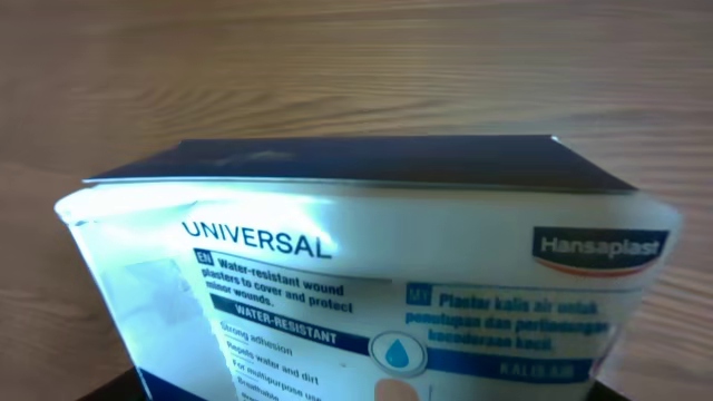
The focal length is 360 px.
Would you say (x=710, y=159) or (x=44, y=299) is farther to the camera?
(x=44, y=299)

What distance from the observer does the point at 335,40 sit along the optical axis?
0.384 meters

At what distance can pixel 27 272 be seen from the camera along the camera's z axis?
0.476 m

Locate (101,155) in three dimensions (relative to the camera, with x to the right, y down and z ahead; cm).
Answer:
(-32.6, -5.7, 46.5)

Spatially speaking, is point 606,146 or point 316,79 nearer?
point 606,146

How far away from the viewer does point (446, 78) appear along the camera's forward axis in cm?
34.2

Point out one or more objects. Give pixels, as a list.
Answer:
- white-and-blue Hansaplast plaster box (368, 277)

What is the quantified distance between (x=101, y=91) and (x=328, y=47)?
0.325 meters

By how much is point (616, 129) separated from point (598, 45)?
0.076 meters

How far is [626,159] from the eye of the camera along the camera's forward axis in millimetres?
288

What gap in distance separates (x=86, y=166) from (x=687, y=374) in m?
0.650

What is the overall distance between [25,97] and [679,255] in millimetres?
798

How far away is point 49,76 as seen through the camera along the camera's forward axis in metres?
0.518

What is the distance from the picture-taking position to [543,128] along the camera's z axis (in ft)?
1.017

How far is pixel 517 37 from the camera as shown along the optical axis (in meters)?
0.328

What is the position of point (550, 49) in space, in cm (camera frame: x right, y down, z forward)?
(17.5, -13.2, 31.7)

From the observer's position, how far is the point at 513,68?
0.325 metres

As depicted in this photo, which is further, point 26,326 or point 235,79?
point 26,326
